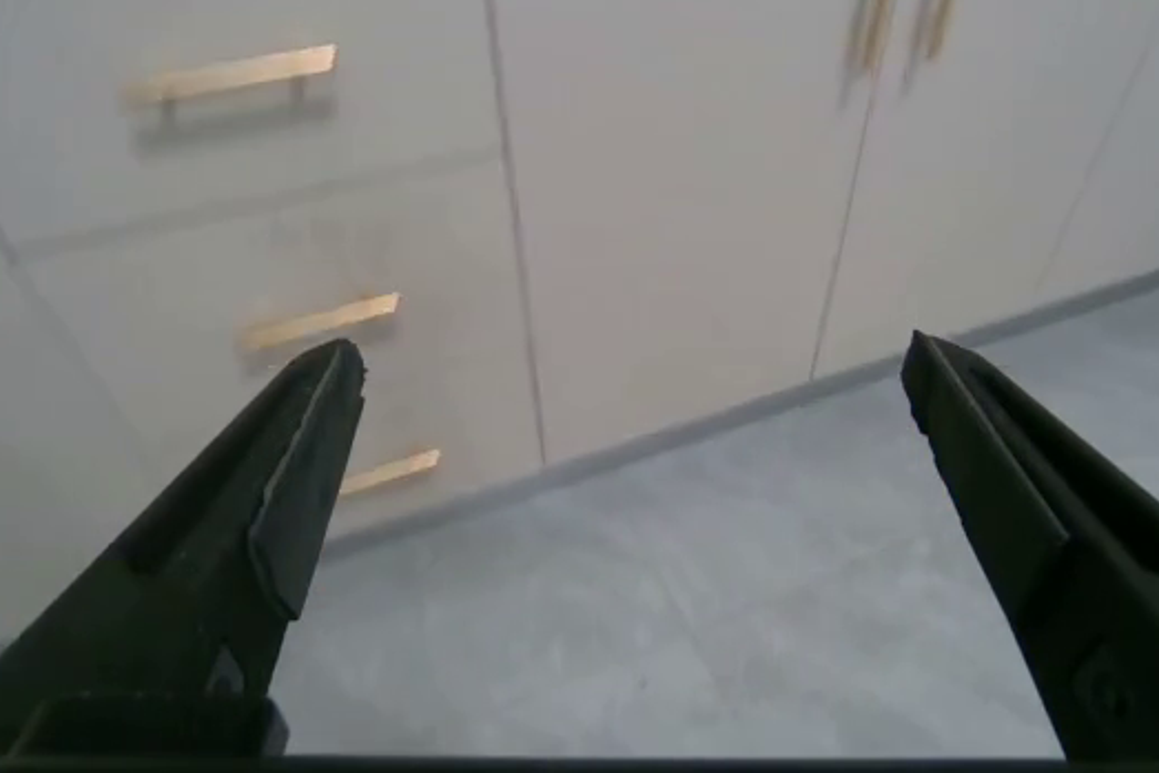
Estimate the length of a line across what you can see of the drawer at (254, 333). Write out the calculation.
Real span ≈ 41.7 cm
Opposite edges: (95, 368), (516, 278)
Apparent span = √((516 - 95)² + (368 - 278)²) = 431 px
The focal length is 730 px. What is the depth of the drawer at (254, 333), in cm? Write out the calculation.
Distance = focal length × real span / apparent span = 730 × 41.7 / 431 = 70.6 cm
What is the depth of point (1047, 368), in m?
1.170
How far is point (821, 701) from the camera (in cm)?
83.7
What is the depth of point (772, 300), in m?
0.981
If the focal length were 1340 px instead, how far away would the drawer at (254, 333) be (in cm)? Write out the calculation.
Distance = focal length × real span / apparent span = 1340 × 41.7 / 431 = 129.6 cm
